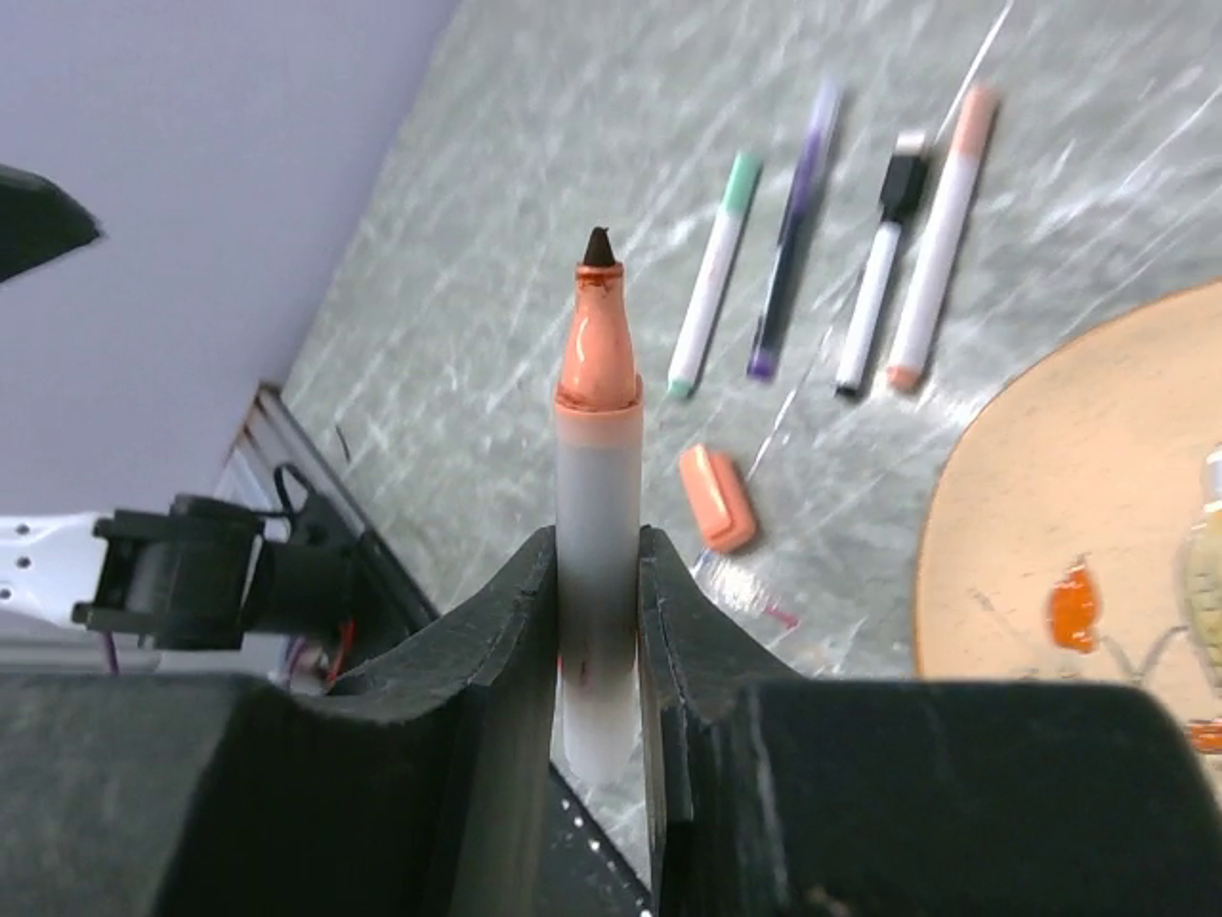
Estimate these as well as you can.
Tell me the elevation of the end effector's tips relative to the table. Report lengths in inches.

approx. 6.6 inches

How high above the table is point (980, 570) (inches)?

approx. 0.7 inches

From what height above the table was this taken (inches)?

approx. 10.8 inches

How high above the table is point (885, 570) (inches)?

approx. 0.0 inches

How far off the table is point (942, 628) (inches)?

approx. 0.9 inches

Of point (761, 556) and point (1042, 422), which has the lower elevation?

point (761, 556)

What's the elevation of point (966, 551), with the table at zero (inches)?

approx. 0.8 inches

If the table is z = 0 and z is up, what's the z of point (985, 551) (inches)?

approx. 0.7 inches

